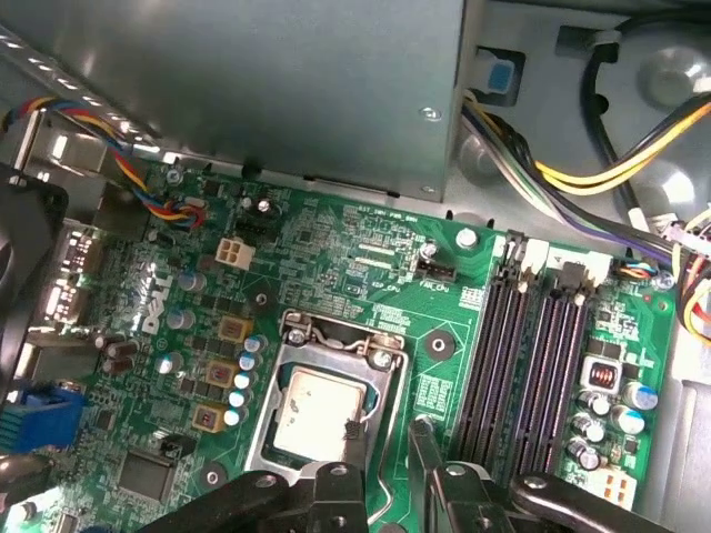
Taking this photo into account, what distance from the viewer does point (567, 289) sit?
0.155m

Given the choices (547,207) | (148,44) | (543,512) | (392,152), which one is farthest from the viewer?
(547,207)

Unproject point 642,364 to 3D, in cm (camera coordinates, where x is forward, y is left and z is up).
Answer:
(16.2, -10.8, -3.3)

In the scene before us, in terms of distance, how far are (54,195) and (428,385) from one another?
14.8 centimetres

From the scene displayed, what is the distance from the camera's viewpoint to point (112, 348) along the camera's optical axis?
18.1 centimetres

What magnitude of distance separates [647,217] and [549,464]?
10.7 centimetres

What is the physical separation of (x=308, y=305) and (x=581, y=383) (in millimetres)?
109

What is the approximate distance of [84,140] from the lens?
0.591 feet

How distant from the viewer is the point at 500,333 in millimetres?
165

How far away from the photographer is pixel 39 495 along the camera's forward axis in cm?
19.0

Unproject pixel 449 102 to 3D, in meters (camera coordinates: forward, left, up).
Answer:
(0.109, -0.024, 0.043)

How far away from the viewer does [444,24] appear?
82 mm

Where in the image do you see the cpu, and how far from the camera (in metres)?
(311, 412), 0.172 metres

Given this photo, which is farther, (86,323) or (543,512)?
(86,323)

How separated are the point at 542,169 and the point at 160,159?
175 millimetres

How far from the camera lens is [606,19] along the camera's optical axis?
0.188 meters

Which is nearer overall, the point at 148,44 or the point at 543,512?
the point at 543,512

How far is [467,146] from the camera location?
192 millimetres

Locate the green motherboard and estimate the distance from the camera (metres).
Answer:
[334, 239], 0.186 metres
